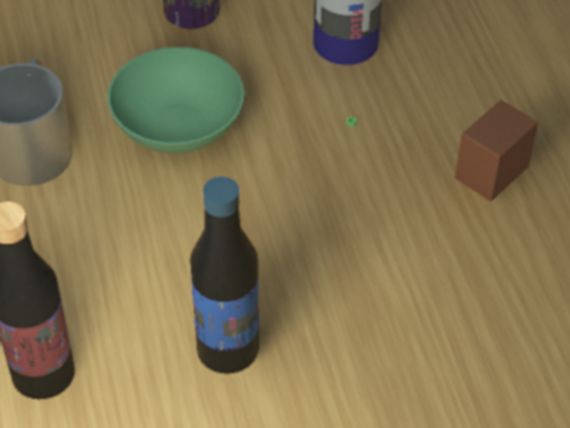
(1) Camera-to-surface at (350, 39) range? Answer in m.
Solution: 1.53
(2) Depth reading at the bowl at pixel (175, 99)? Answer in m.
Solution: 1.51
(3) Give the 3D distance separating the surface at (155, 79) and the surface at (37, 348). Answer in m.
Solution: 0.41
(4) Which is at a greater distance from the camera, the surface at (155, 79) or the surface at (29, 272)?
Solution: surface at (155, 79)
